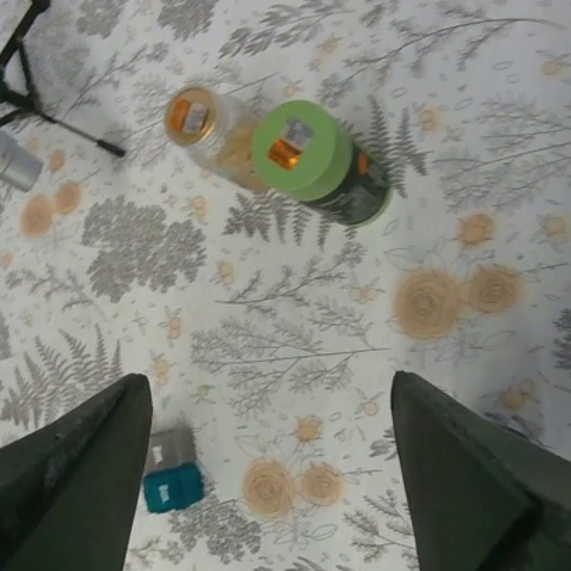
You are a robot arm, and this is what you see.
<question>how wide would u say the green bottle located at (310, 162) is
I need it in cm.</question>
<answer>I'd say 4.5 cm.</answer>
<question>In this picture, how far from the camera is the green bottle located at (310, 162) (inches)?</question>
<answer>Depth: 12.5 in.</answer>
